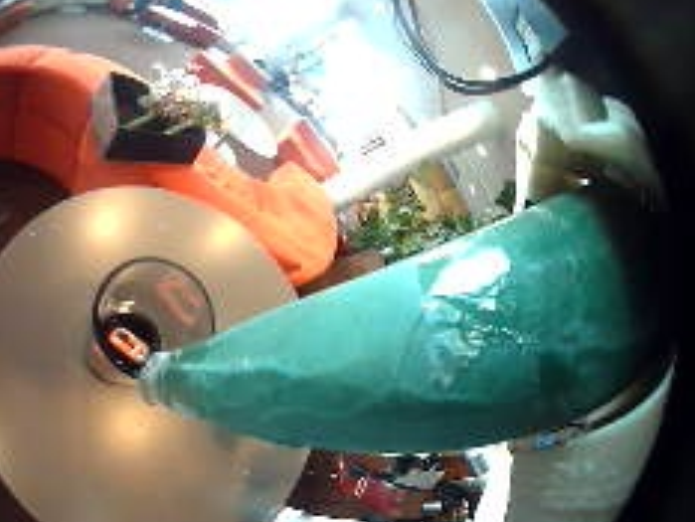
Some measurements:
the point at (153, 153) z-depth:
53.9 cm
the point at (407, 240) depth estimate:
253.8 cm
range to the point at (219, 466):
28.0 cm
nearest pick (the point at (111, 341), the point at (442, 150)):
the point at (111, 341)
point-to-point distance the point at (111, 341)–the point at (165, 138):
68.7 cm
